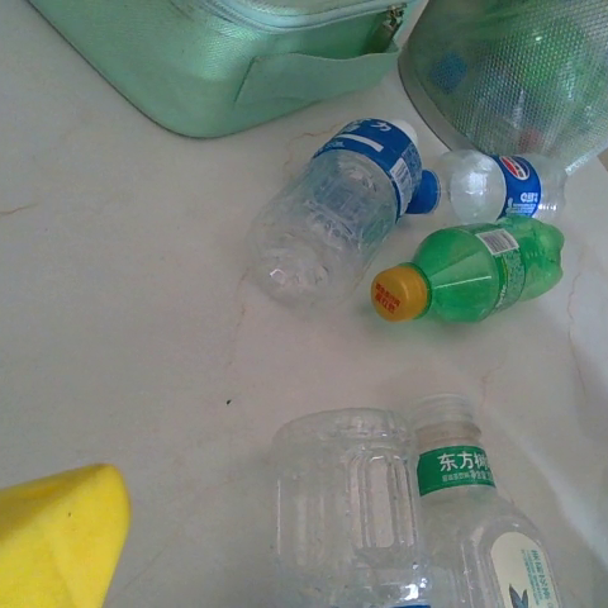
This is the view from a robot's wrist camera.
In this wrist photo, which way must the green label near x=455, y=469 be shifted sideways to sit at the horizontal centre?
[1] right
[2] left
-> [2] left
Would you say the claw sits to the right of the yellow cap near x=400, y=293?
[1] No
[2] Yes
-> [1] No
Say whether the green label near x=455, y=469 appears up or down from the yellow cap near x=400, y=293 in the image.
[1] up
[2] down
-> [2] down
